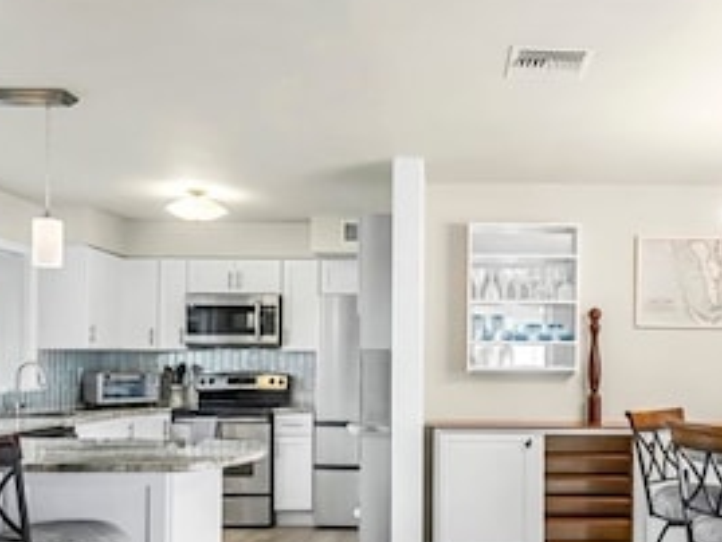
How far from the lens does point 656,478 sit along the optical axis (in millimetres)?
4237

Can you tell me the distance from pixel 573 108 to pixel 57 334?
14.1 feet

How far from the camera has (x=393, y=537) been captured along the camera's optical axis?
4.52 metres

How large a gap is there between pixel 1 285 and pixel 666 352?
4.61 metres

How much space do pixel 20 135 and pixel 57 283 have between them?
2.05 m

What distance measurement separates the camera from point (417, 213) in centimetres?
474

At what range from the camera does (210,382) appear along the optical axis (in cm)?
683

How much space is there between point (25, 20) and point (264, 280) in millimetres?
3913

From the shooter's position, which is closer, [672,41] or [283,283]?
[672,41]

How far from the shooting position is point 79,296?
256 inches

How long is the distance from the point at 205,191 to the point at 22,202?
144 cm

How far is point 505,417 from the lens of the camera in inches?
209

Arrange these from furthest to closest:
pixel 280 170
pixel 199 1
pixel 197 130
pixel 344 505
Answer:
pixel 344 505 > pixel 280 170 > pixel 197 130 > pixel 199 1

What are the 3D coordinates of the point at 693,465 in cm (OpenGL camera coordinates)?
(141, -82, -327)

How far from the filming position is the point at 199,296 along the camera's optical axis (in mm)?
6913

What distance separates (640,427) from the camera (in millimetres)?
3811

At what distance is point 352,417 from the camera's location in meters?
6.24

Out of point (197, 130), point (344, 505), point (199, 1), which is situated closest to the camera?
point (199, 1)

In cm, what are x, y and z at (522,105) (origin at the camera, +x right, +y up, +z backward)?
(74, 73, -375)

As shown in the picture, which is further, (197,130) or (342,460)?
(342,460)

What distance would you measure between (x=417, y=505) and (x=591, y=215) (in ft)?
7.38

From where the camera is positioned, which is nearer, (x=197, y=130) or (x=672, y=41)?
(x=672, y=41)

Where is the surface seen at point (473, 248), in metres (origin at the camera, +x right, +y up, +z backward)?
(0.76, 0.14, -5.46)
